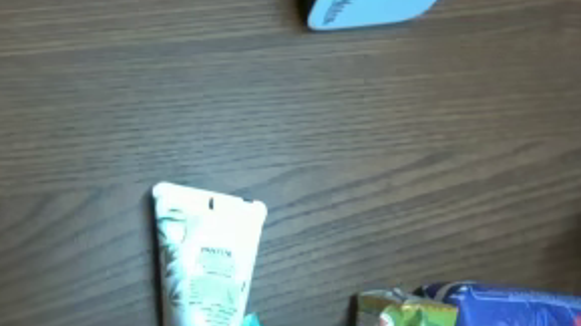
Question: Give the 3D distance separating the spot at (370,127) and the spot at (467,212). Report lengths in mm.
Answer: Approximately 89 mm.

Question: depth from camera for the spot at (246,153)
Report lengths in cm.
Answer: Approximately 43.1 cm.

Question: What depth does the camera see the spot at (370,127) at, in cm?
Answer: About 46.0 cm.

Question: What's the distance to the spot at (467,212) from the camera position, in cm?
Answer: Approximately 46.9 cm.

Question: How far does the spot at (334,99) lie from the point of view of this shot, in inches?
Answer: 18.0 in or so.

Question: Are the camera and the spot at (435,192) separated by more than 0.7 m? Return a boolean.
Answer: false

